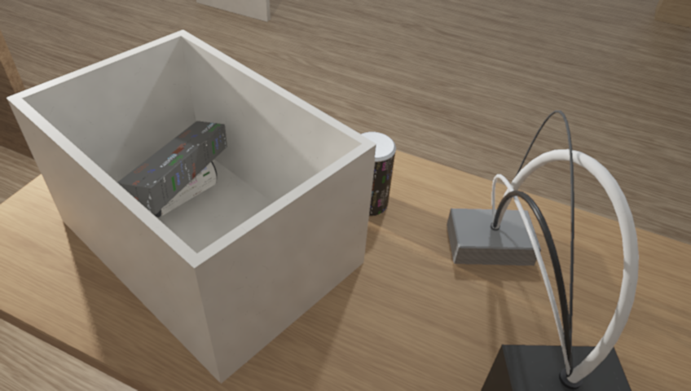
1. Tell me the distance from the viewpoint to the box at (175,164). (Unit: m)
0.712 meters
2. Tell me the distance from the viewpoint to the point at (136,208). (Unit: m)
0.553 meters
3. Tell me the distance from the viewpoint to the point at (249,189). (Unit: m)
0.894 meters
